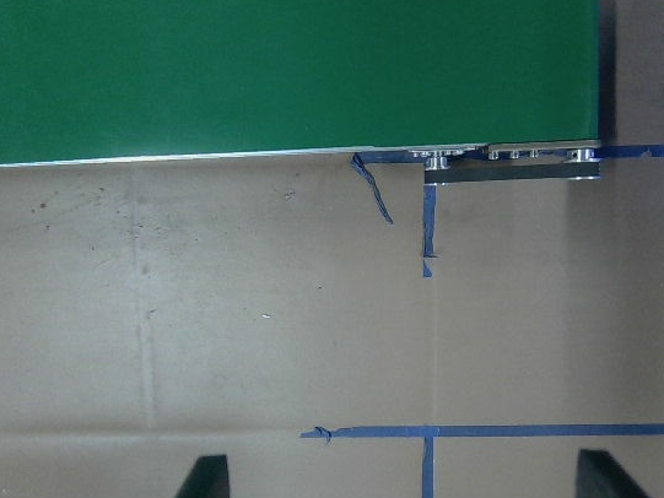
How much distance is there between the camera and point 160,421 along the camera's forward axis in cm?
51.4

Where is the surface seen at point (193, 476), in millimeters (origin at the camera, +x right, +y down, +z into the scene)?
(-32, 53, 133)

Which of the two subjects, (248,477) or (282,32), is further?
(248,477)

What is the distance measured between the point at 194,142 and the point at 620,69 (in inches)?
13.41

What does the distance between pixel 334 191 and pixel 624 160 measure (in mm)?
241

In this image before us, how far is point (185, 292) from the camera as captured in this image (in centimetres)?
50.0

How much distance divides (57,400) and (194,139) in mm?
281

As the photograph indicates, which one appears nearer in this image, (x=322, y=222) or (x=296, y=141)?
(x=296, y=141)

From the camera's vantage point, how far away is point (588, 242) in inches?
18.54

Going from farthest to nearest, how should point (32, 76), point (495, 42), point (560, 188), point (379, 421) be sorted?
point (379, 421) → point (560, 188) → point (32, 76) → point (495, 42)

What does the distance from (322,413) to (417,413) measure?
0.277 ft

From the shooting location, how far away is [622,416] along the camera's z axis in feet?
1.588

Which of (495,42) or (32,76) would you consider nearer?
(495,42)

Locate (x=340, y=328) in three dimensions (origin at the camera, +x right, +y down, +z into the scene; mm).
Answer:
(8, 69, 494)

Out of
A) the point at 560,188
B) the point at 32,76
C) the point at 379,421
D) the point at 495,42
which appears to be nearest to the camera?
the point at 495,42

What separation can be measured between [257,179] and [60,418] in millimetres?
280

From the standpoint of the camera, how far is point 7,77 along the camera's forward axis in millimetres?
420

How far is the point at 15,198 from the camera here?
0.501 metres

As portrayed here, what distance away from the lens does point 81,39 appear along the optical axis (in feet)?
1.357

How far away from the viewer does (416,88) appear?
1.310 feet

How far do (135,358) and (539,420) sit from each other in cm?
35.9

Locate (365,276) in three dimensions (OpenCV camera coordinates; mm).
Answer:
(28, 24, 488)

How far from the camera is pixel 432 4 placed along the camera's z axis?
39.4 centimetres
